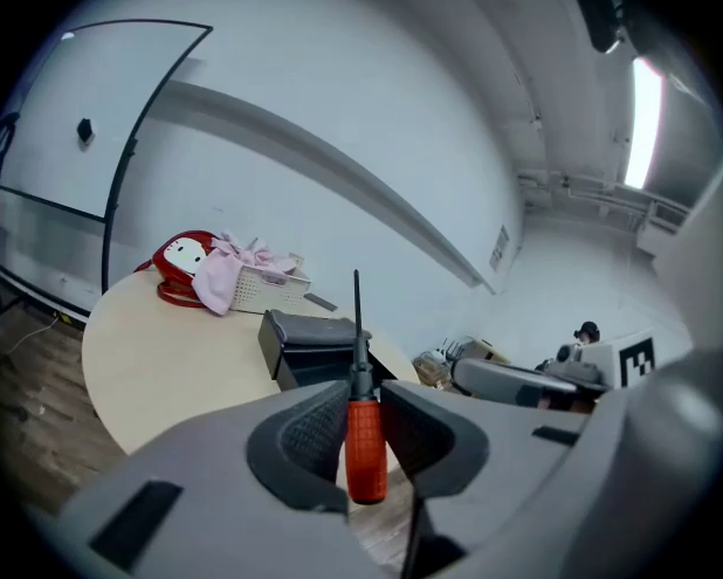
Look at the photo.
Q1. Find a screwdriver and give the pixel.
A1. (365, 447)

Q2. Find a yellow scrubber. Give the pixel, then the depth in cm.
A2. I can't tell, because I don't see any yellow scrubber.

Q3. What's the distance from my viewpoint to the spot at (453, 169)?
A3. It's 111.2 cm away.

